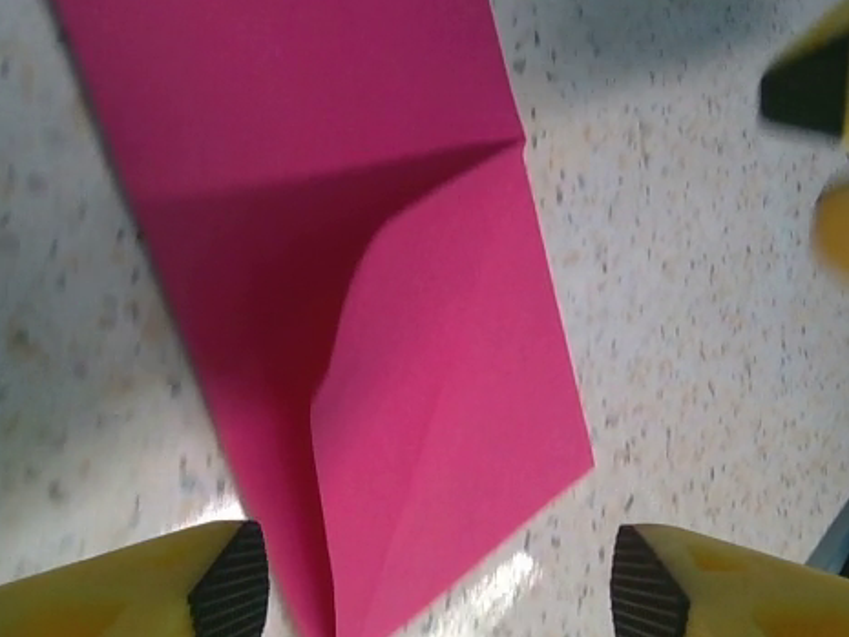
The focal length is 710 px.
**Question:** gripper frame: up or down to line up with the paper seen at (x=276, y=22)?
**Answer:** up

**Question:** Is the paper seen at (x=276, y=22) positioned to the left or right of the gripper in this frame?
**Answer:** left

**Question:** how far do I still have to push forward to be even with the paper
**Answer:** roughly 7.4 centimetres

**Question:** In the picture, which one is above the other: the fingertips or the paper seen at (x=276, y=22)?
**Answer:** the paper seen at (x=276, y=22)

